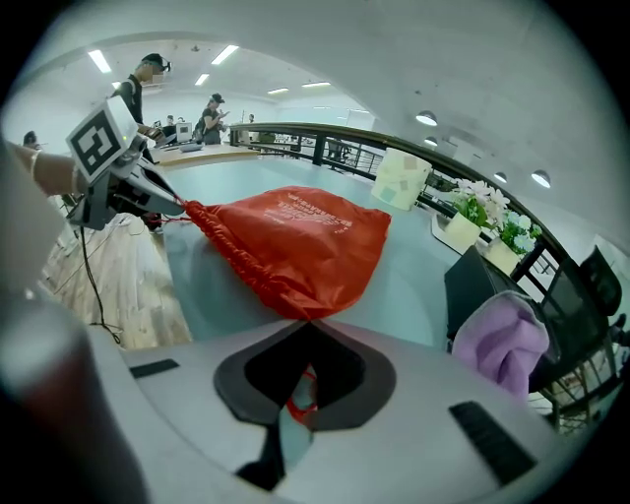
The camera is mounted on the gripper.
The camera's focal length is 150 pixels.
Estimate the distance from the camera to the bag located at column 295, row 240. Measure in centimetres. Format: JSON
Answer: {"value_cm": 16.7}
In this picture, how far from the camera is pixel column 386, row 283 in centimetres? Format: JSON
Answer: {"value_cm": 19.1}
What's the camera depth reading for pixel column 409, row 231 in centimetres? Format: JSON
Answer: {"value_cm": 34.1}
